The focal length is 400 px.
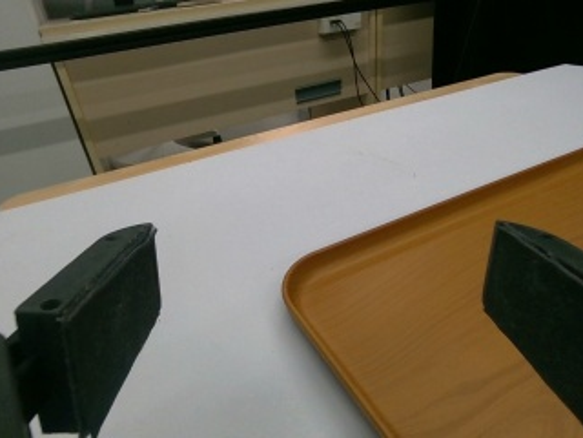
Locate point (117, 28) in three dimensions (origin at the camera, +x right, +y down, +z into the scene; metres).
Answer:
(-0.508, -0.557, 1.128)

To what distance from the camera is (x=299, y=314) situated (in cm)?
19.6

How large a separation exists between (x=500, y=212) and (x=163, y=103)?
4.216 feet

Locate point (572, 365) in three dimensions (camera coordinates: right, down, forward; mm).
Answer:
(52, 27, 75)

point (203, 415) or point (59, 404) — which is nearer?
point (59, 404)

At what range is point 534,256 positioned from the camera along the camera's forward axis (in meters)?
0.085

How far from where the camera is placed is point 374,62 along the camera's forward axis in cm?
160.6

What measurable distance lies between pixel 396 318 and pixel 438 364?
1.23 inches

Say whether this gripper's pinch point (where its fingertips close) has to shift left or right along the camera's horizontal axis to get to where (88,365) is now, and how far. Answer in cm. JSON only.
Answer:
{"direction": "left", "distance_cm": 4.2}

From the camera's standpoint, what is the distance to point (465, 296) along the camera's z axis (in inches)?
8.27

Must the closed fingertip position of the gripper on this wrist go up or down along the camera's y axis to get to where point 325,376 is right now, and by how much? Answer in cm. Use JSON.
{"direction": "down", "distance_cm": 6.5}

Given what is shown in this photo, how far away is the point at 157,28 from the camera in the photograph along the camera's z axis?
98.2cm

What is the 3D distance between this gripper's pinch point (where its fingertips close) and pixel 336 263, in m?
0.131

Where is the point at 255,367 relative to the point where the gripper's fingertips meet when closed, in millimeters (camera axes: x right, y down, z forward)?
(-24, 64, 73)

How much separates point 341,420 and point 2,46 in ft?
4.407

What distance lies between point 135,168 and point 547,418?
44.9 centimetres

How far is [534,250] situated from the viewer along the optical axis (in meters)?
0.085

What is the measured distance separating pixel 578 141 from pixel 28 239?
49.0 cm

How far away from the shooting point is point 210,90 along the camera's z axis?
1395 mm

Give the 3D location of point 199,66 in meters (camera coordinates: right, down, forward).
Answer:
(-0.316, -0.522, 1.339)

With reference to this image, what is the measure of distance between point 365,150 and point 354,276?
204mm

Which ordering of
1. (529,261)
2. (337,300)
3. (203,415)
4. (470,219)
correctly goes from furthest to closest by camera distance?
(470,219) → (337,300) → (203,415) → (529,261)

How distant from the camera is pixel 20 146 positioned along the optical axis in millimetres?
1181

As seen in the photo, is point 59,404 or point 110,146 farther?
point 110,146

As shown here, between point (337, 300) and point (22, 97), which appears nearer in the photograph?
point (337, 300)

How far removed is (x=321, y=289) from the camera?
0.738 ft

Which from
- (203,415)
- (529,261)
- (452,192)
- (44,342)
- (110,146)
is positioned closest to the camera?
(44,342)
